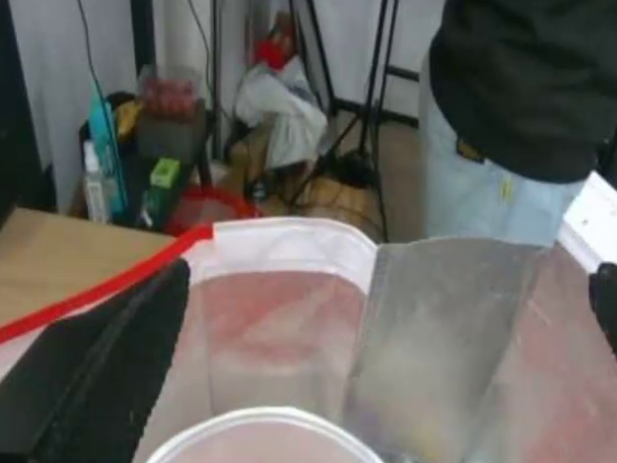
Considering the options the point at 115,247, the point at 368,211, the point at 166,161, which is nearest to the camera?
the point at 115,247

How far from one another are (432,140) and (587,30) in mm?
282

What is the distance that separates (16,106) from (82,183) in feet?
0.941

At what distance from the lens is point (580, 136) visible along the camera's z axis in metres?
0.691

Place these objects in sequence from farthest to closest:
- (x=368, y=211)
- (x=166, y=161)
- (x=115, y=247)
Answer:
(x=368, y=211) > (x=166, y=161) > (x=115, y=247)

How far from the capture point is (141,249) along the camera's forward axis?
27.69 inches

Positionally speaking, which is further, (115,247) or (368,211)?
(368,211)

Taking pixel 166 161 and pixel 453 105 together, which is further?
pixel 166 161

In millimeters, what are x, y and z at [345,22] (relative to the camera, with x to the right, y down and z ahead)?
(216, -896, 2752)

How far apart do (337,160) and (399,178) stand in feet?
1.229

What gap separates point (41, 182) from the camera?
795 millimetres

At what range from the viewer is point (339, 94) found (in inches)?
115.37

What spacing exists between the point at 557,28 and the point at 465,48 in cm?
14.2

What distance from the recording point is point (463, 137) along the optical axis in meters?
0.776

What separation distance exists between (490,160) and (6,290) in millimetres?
697

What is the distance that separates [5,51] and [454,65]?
682 millimetres

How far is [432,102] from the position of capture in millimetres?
835

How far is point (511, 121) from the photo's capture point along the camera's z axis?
705 millimetres

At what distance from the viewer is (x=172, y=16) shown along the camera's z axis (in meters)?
1.581

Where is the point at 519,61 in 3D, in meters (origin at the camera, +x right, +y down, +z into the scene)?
(0.311, -0.188, 0.682)

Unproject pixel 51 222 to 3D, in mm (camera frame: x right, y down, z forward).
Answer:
(-360, -9, 696)

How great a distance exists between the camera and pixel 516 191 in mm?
758
